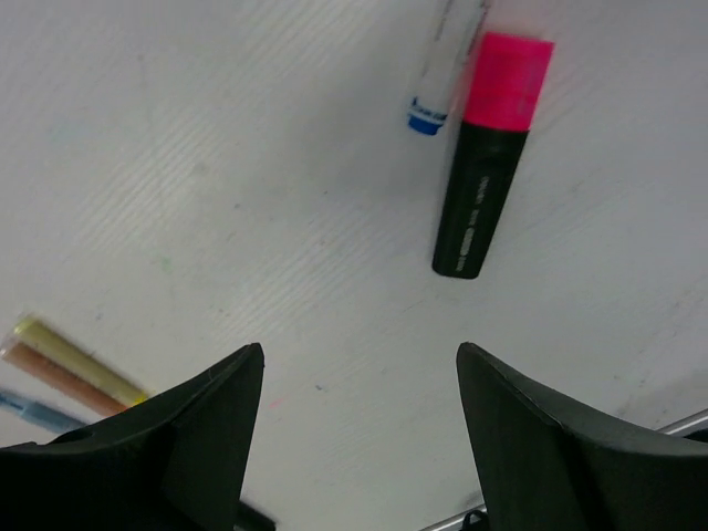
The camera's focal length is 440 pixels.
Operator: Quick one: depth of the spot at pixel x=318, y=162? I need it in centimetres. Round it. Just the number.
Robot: 20
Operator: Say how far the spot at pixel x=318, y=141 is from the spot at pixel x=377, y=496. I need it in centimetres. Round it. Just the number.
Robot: 26
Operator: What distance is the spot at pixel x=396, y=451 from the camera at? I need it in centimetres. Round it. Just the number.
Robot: 29
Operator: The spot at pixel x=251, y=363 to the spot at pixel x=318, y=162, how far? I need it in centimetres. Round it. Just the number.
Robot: 10
